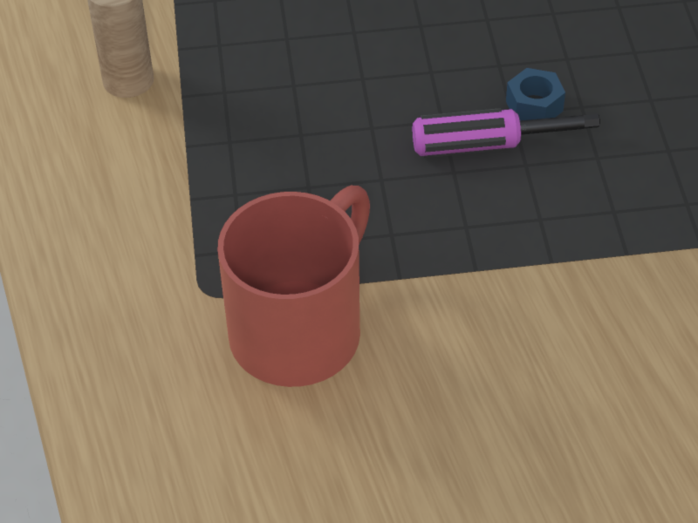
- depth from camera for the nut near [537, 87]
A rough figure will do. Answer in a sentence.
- The depth at the nut near [537, 87] is 41 inches.
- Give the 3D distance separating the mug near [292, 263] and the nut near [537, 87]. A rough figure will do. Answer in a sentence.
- The vector from the mug near [292, 263] to the nut near [537, 87] has a length of 9 inches.
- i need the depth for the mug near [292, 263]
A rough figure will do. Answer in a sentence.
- The range from the camera to the mug near [292, 263] is 36 inches.
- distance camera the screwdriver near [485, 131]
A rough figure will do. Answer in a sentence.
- The camera sees the screwdriver near [485, 131] at a depth of 39 inches.
